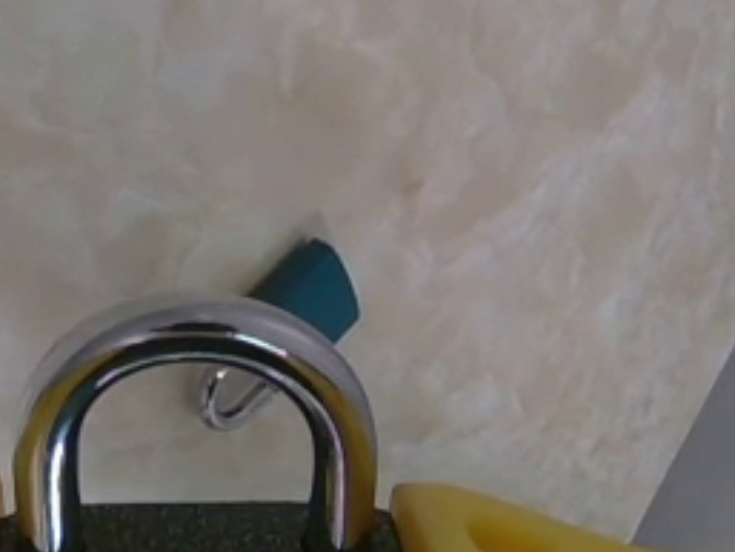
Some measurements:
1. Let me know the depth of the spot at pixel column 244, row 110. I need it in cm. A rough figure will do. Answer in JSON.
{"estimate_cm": 31}
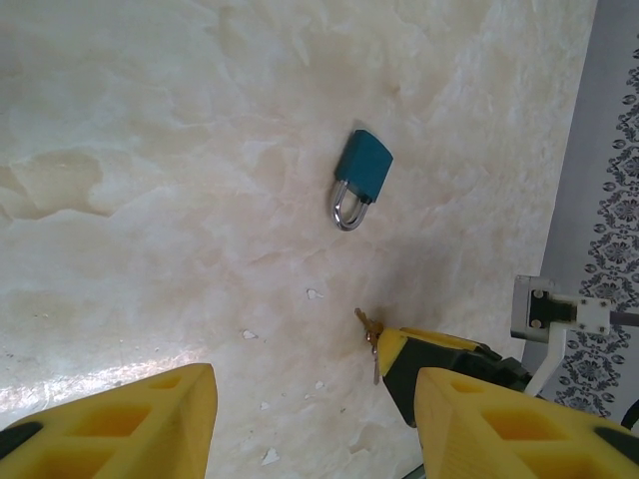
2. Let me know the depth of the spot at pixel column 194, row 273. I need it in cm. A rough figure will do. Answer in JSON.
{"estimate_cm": 20}
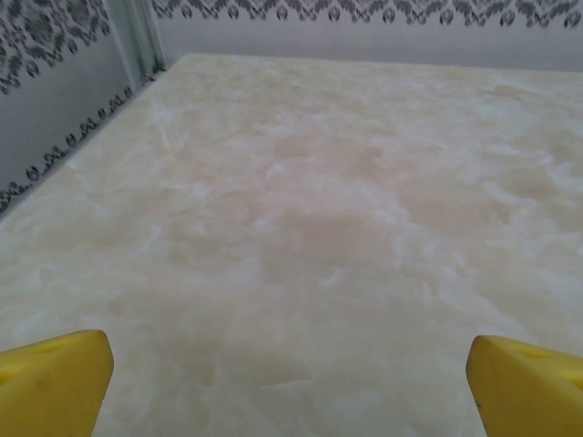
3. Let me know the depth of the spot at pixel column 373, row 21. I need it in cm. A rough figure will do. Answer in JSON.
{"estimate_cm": 40}
